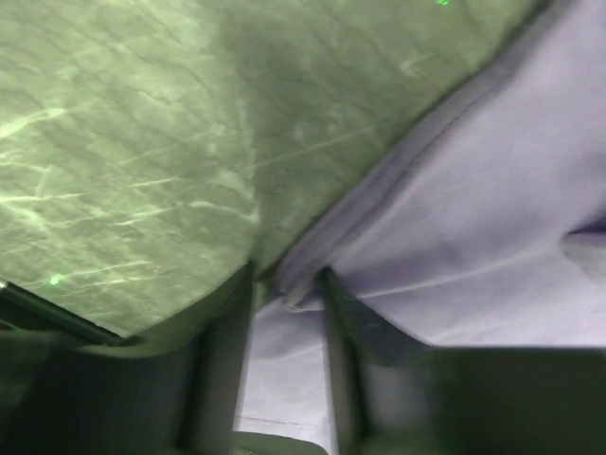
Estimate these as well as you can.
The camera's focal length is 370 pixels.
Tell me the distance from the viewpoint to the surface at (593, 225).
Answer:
11.6 centimeters.
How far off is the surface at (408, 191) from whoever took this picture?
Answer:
11.4 centimeters.
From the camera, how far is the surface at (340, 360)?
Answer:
8.1 centimeters.
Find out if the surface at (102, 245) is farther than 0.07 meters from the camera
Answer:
Yes.
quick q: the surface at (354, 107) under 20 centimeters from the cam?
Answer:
Yes.
